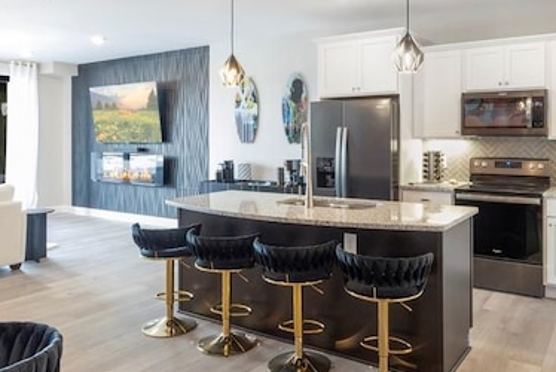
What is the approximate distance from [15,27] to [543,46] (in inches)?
242

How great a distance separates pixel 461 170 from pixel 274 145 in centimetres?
263

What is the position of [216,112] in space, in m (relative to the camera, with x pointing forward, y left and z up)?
(7.43, 0.92, 1.13)

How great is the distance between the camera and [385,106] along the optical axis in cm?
474

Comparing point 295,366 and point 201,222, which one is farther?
point 201,222

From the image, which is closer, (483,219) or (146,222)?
(483,219)

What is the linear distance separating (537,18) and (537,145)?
1280mm

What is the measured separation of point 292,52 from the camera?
6446mm

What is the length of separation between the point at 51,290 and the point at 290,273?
301 centimetres

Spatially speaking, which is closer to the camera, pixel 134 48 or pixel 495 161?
pixel 495 161

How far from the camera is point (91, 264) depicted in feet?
19.2

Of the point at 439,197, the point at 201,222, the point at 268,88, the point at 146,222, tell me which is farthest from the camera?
the point at 146,222

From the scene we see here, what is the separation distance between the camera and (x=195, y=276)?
4073 mm

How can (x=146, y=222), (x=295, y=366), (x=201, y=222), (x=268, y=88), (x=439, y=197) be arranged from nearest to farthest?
(x=295, y=366), (x=201, y=222), (x=439, y=197), (x=268, y=88), (x=146, y=222)

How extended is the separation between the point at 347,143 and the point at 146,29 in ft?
10.5

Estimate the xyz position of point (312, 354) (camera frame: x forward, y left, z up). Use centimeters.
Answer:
(324, -24, -109)

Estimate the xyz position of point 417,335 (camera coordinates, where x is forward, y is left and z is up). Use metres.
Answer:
(2.96, -0.85, -0.90)

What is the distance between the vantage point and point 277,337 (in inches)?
142

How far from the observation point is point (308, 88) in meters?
6.27

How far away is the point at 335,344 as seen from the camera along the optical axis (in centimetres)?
329

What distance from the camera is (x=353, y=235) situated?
3.18 meters

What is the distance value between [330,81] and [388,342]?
3254 mm

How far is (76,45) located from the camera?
7.48m
